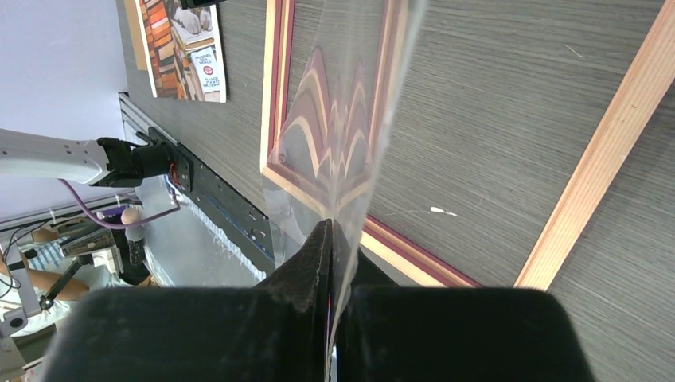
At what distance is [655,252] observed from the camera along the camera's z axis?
20.5 centimetres

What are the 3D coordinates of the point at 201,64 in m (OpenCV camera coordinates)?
(-0.209, -0.194, 0.520)

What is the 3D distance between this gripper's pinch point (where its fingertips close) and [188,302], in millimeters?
117

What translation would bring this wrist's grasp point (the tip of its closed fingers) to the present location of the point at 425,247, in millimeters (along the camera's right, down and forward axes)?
(84, 35, 173)

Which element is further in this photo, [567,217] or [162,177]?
[162,177]

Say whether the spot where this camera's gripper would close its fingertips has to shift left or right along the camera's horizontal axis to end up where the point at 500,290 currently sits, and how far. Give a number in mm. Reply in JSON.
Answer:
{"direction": "right", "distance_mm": 19}

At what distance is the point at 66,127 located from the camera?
82.8 centimetres

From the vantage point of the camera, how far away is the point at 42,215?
0.861 metres

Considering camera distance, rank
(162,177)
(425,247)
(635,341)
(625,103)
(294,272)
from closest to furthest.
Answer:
(294,272) → (625,103) → (635,341) → (425,247) → (162,177)

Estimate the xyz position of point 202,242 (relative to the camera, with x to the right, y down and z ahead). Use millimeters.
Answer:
(-287, 105, 719)

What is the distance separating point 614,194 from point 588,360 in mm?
126

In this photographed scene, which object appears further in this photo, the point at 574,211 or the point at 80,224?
the point at 80,224

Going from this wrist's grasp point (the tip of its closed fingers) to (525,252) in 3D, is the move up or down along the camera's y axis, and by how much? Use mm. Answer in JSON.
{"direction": "down", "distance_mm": 29}

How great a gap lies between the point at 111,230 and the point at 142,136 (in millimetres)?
519

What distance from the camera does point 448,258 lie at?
0.308 m

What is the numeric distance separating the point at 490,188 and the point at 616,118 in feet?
0.292

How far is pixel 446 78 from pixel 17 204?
102.8 centimetres

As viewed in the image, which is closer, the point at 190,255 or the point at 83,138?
the point at 190,255

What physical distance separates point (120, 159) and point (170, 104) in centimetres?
13.6

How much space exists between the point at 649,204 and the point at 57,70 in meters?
1.027

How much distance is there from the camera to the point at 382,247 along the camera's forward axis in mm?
341

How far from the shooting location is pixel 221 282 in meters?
0.701

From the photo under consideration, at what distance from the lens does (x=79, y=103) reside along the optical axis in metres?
0.823

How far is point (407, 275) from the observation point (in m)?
0.333

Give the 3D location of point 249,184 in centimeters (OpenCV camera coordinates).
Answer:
(-13.6, -1.2, 52.1)

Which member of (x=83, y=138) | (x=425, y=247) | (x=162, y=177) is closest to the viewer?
(x=425, y=247)

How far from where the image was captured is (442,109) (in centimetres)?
27.6
